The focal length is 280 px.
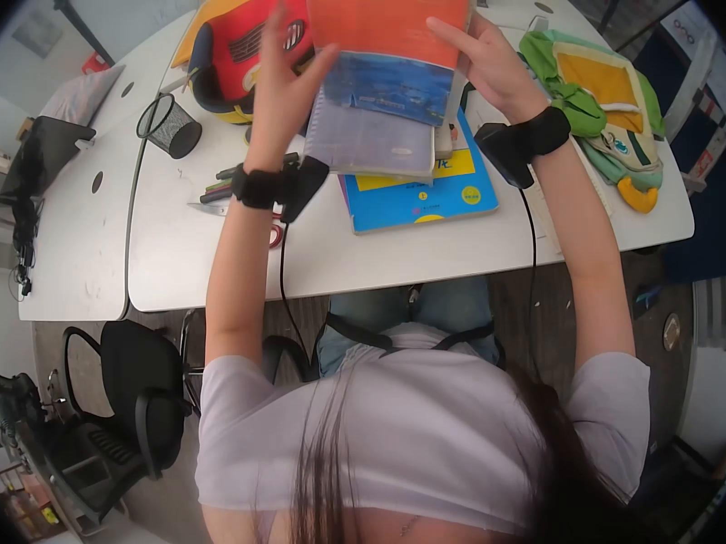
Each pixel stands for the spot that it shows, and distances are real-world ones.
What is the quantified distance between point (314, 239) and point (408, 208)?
0.397 ft

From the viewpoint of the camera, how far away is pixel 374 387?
0.752 feet

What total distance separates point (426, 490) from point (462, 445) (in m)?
0.043

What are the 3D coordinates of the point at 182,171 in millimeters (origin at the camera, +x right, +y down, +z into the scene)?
(-312, -173, 388)

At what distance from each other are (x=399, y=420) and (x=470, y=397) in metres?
0.060

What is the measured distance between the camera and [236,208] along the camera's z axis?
234mm

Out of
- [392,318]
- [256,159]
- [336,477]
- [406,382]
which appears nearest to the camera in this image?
[336,477]

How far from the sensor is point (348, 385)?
0.238 m

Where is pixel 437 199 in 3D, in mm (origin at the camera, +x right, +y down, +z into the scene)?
(89, -85, 317)

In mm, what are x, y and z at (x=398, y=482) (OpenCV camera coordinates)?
(21, 127, 133)

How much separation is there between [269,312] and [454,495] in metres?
1.000

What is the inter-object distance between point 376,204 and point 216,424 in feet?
0.953

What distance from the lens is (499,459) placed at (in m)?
0.135

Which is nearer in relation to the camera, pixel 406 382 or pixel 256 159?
pixel 256 159

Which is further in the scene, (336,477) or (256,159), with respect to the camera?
(256,159)

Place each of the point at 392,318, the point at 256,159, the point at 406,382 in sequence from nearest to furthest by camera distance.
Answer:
1. the point at 256,159
2. the point at 406,382
3. the point at 392,318

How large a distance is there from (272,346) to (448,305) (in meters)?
0.337

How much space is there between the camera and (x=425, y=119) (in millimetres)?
270

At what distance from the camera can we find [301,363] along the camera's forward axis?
567 mm

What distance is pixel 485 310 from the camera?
1.669 ft

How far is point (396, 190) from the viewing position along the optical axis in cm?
32.7

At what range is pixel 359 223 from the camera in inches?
12.84
